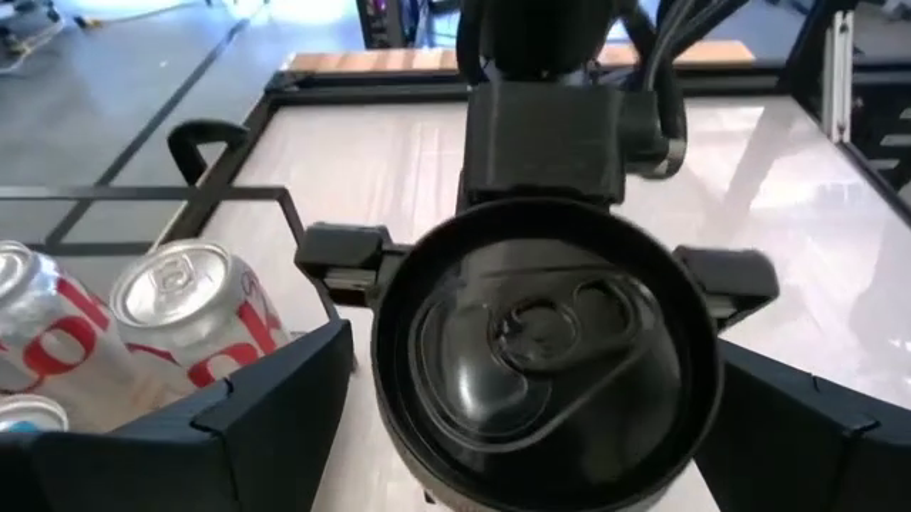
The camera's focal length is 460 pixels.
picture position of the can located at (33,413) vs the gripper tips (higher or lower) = lower
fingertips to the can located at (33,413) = left: 16 cm / down: 5 cm / forward: 4 cm
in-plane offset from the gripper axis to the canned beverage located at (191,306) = left: 13 cm / down: 4 cm
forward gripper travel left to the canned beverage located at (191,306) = 9 cm
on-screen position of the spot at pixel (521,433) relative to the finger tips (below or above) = below
